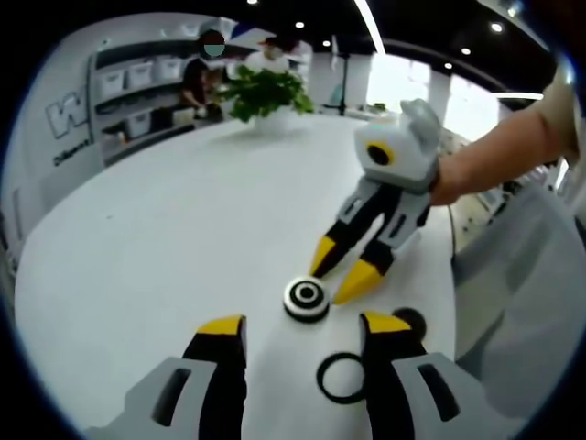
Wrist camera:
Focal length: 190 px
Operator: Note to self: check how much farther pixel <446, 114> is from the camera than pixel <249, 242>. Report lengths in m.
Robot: 3.041 meters
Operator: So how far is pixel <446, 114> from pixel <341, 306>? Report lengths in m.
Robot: 5.624 meters
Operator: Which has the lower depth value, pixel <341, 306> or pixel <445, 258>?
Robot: Pixel <341, 306>
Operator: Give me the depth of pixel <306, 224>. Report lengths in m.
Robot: 0.277 meters
